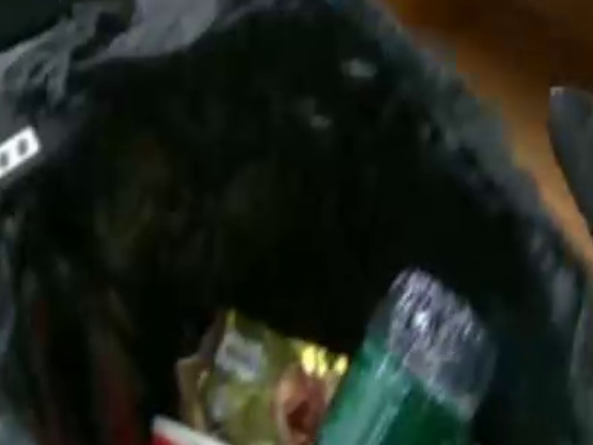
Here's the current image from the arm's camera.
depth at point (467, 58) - 38.0 inches.
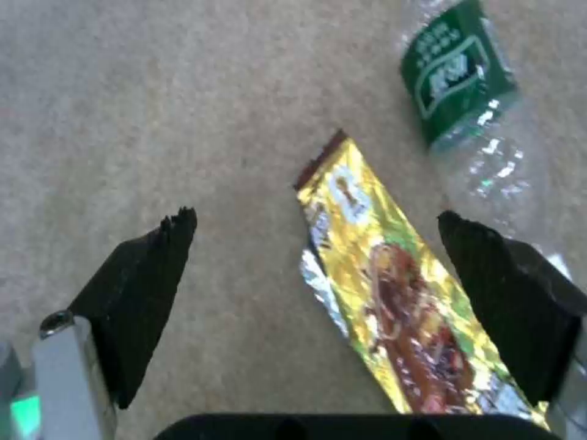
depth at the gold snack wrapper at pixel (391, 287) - 7.5 inches.
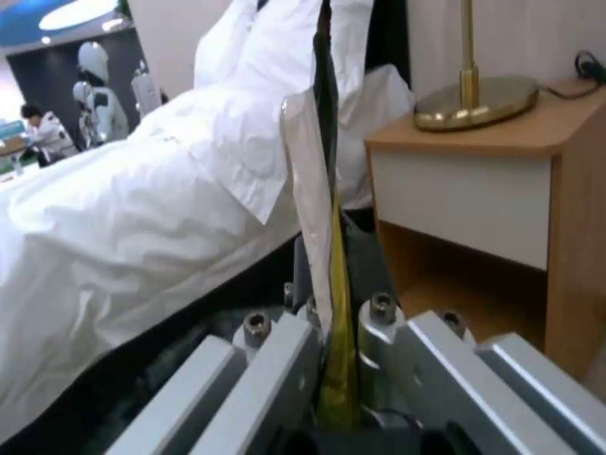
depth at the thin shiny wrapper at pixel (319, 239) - 4.2 inches.
